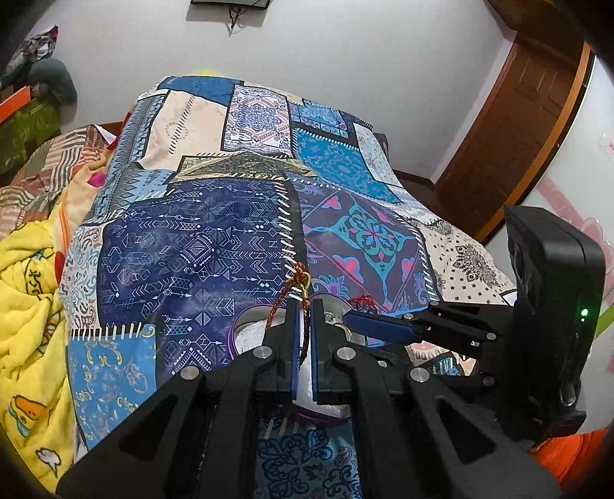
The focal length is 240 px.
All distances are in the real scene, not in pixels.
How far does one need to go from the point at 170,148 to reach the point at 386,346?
0.476m

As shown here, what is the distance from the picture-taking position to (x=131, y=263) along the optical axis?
0.165m

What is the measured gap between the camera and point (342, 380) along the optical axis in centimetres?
7.0

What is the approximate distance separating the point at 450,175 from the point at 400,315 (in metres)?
2.150

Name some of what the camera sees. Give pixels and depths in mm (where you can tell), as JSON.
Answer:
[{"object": "red braided cord", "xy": [280, 297]}, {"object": "white dish", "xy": [246, 334], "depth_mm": 151}]

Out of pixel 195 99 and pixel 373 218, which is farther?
pixel 195 99

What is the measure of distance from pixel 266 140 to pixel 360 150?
30.1 cm

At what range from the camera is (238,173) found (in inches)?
11.16

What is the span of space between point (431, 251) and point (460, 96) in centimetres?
197.9

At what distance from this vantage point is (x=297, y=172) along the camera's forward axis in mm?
362

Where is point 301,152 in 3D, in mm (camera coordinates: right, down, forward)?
(-17, -229, 540)

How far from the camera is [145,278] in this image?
0.163 meters

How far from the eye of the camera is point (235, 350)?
145 mm

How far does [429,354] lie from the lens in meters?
0.214

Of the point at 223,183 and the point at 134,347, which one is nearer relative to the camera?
the point at 134,347

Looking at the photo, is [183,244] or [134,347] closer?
[134,347]

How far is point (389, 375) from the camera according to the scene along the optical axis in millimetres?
69

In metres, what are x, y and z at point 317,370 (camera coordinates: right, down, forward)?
(0.003, 0.043, 0.074)
